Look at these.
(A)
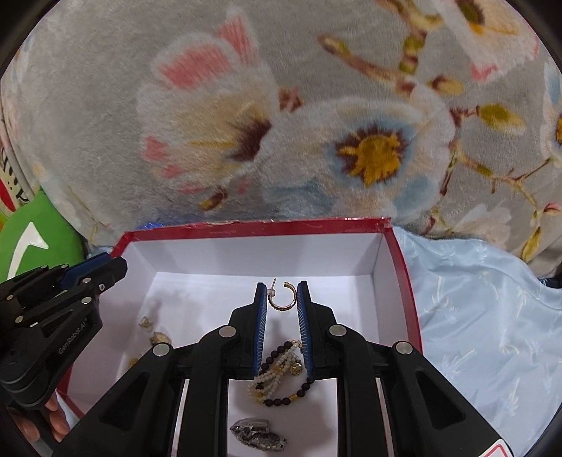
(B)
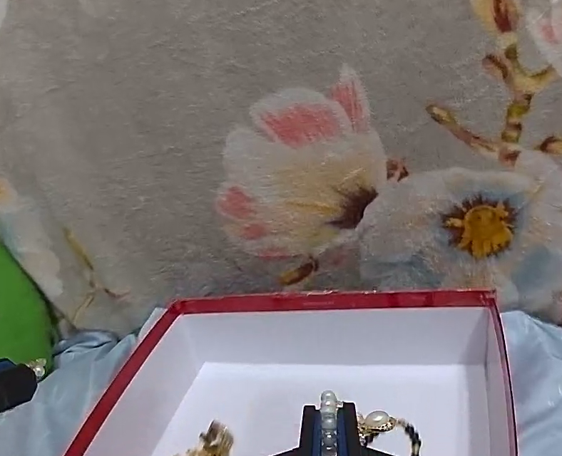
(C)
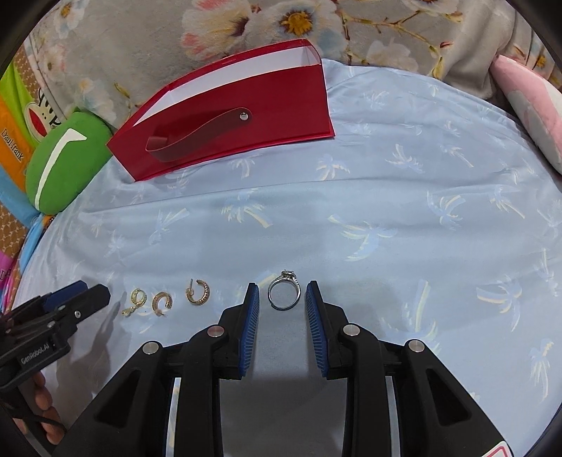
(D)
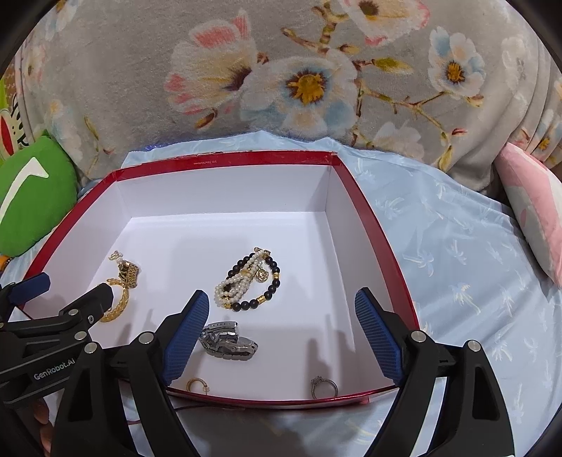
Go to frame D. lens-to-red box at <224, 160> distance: 24.7 centimeters
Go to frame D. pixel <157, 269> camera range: 22.6 centimeters
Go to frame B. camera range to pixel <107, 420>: 34.0 centimeters
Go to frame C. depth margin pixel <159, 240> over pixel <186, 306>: 5.0 centimeters
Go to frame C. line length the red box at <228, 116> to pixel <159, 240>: 15.5 centimeters
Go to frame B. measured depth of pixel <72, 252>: 54.7 centimeters
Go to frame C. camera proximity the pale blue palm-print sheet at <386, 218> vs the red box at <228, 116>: the pale blue palm-print sheet
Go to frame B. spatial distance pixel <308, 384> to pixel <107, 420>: 20.3 centimeters
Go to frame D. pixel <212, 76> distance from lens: 28.7 centimeters
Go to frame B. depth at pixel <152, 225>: 49.6 centimeters
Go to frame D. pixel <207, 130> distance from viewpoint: 37.6 centimeters
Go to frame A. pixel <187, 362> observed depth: 6.6 centimeters
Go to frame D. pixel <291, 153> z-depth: 24.5 centimeters
